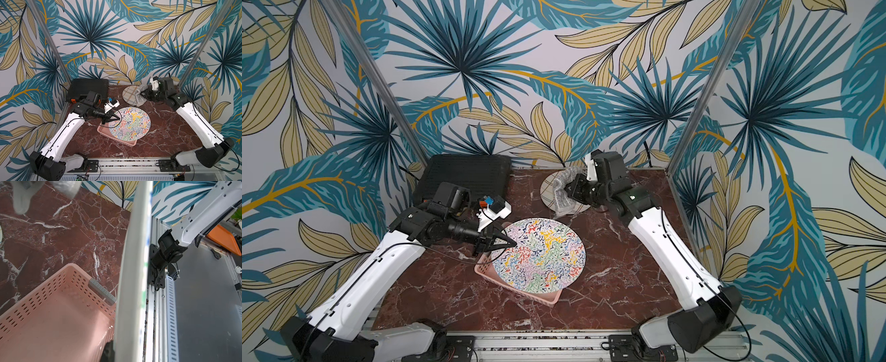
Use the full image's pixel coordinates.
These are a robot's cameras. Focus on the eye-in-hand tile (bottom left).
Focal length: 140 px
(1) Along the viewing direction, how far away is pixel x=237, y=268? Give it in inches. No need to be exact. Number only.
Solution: 31
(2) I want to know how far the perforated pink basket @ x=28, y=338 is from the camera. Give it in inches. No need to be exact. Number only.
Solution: 12
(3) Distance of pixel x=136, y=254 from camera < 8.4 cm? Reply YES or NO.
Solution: YES.
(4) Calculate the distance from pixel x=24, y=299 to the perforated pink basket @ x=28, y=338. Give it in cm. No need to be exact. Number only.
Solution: 10
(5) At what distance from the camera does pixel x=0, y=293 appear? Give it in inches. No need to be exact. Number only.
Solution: 12
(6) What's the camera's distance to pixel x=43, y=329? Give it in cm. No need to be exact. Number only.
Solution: 31
